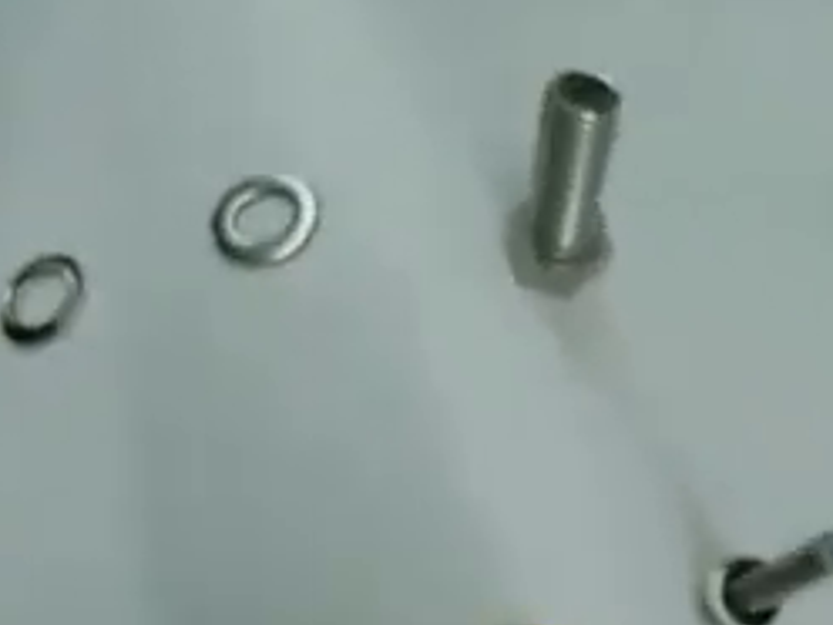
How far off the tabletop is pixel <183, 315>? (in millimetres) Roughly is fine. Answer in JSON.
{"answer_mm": 0}
